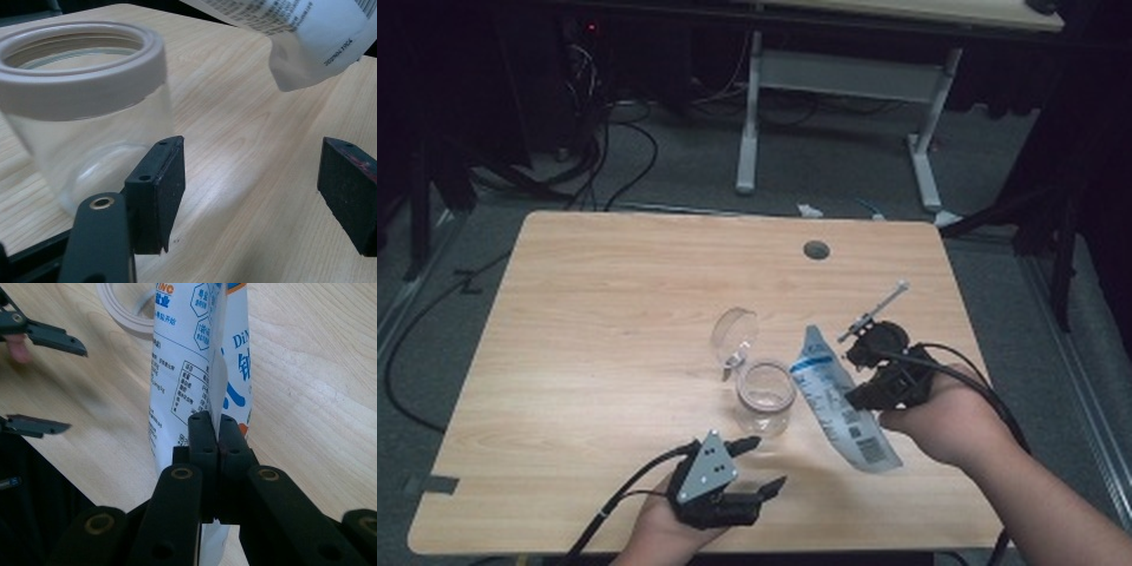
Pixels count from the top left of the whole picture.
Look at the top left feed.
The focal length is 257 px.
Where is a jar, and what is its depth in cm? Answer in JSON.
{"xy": [76, 100], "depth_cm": 9.6}
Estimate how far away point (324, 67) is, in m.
0.157
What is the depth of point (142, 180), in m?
0.070
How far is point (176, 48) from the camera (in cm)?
36.9
